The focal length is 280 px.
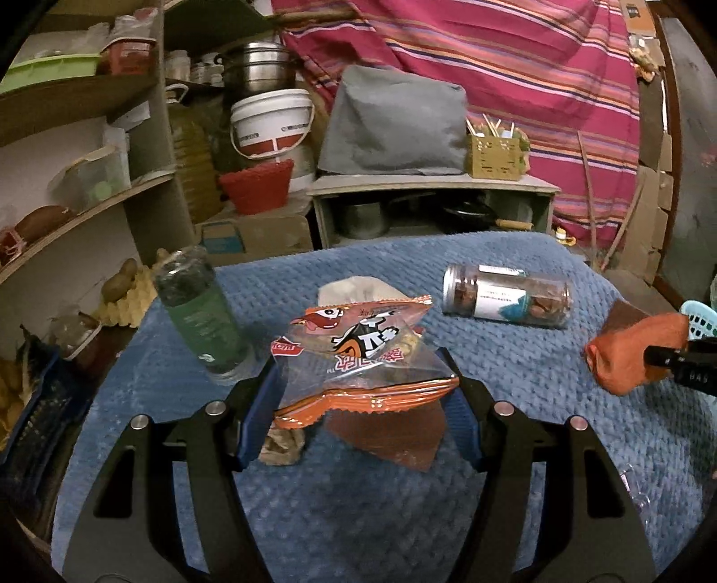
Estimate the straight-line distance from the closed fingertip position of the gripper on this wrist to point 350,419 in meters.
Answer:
0.091

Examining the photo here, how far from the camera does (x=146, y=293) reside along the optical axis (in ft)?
1.833

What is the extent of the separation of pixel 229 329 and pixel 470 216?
2.447 ft

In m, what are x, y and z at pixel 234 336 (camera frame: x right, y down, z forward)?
(-0.114, 0.046, 0.236)

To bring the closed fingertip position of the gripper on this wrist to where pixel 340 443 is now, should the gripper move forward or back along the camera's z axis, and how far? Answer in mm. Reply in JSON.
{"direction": "forward", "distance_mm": 55}

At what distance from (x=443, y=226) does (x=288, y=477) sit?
2.703 ft

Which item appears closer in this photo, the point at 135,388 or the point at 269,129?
the point at 135,388

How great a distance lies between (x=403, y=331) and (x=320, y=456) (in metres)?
0.132

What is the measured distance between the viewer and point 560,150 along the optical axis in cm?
94.0

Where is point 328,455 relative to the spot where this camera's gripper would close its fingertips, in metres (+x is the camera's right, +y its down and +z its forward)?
(-0.022, 0.091, 0.046)

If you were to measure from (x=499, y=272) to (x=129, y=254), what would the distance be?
3.175ft

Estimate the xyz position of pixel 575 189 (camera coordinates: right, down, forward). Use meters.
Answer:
(1.085, -0.481, 1.009)

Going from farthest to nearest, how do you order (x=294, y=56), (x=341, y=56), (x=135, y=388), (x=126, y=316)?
1. (x=341, y=56)
2. (x=294, y=56)
3. (x=126, y=316)
4. (x=135, y=388)

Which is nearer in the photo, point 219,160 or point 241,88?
point 241,88

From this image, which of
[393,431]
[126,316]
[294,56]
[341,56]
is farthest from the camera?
[341,56]

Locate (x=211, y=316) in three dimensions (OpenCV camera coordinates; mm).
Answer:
(-124, 25, 210)

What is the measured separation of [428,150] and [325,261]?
0.551 metres

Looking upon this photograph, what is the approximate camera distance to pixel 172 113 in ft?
1.876

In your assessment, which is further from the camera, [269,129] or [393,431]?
[269,129]

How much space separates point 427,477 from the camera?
153mm

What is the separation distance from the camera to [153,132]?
1.652 ft

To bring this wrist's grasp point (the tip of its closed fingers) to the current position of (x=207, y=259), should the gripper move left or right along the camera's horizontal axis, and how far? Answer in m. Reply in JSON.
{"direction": "left", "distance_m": 0.128}

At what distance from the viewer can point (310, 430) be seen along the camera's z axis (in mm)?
197

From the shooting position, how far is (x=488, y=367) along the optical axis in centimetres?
22.7

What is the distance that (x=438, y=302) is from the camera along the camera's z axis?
321mm

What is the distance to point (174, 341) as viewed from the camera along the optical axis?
29.4 cm

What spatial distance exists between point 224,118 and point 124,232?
54.1 cm
